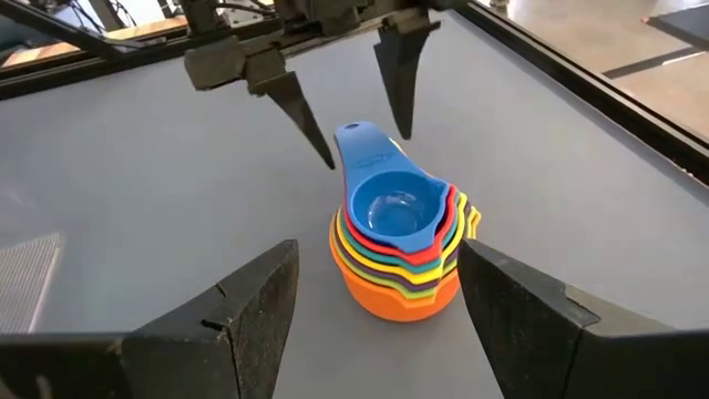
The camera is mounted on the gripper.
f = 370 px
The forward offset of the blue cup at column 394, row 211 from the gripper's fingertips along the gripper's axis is 3.4 inches.
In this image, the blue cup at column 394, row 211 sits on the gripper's right.
